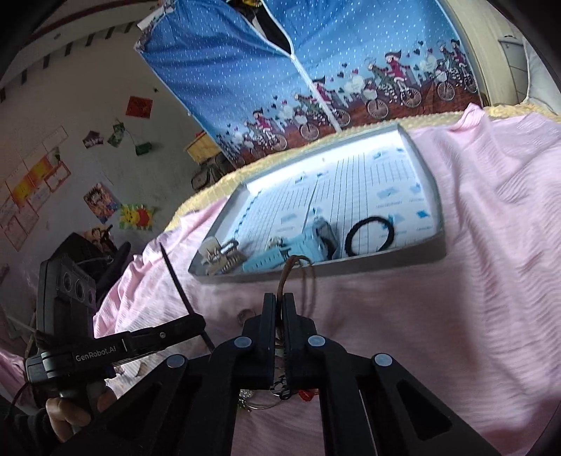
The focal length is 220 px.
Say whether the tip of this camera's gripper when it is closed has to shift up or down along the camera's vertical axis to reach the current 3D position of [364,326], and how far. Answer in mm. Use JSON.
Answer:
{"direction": "down", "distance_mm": 26}

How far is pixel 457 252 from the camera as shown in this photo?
13.4 cm

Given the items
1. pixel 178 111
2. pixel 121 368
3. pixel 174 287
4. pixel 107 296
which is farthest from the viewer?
pixel 178 111

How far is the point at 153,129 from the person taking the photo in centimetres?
197.1

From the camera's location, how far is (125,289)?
42.1 cm

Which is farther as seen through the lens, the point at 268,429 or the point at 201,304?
the point at 201,304

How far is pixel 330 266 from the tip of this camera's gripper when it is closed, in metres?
0.077

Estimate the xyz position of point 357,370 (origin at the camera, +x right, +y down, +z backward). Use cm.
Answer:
(3.0, 4.7, -6.6)

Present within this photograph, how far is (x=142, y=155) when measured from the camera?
6.234 ft

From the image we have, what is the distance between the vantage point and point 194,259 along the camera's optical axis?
1.134 feet

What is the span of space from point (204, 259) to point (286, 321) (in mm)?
297

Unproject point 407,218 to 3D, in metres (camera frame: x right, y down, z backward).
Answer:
(0.136, -0.027, -0.194)

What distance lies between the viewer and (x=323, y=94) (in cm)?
78.0

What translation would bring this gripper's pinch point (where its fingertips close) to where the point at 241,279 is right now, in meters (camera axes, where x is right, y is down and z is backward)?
(-0.044, 0.005, -0.131)

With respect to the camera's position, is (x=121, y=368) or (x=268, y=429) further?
(x=121, y=368)

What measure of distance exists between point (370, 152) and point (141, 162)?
2.392 m

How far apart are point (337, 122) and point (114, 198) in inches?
81.59

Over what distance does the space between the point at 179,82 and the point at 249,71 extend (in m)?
0.520

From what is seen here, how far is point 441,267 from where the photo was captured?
13.7cm

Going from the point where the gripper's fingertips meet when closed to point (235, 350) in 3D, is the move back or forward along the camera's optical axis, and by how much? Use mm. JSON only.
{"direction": "back", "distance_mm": 56}

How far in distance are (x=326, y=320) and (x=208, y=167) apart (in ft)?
4.860

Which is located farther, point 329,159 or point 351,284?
point 329,159

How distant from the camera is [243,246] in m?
0.336

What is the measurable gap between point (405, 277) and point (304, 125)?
1.008 meters

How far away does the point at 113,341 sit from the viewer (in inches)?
3.86

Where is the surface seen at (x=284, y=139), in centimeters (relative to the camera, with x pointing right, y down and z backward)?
(4.1, -56.3, -105.5)

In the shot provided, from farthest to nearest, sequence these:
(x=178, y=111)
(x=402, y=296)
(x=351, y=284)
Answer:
1. (x=178, y=111)
2. (x=351, y=284)
3. (x=402, y=296)
